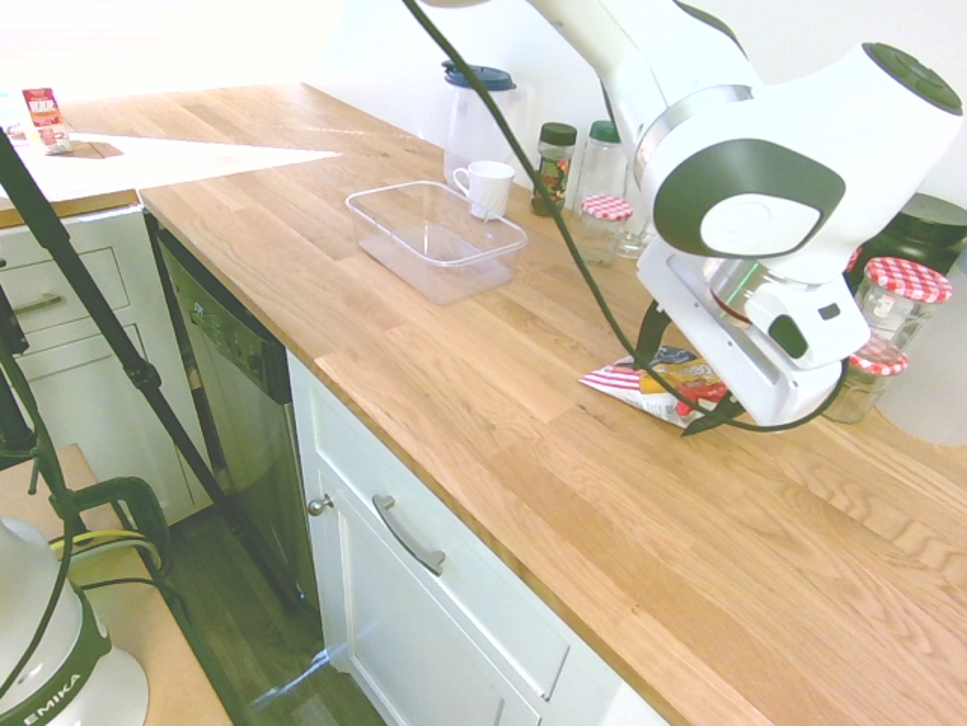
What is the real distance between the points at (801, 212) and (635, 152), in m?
0.109
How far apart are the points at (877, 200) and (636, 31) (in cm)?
18.1
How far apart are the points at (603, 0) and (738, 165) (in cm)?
13.3
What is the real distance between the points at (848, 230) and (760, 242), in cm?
6.4
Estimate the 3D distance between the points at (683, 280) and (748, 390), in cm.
10.8
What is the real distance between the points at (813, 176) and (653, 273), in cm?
21.6
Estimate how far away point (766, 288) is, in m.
0.419
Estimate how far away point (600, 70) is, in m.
0.405
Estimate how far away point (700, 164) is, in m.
0.331
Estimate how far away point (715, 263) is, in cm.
45.1
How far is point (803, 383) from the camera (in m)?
0.428
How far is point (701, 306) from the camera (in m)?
0.503
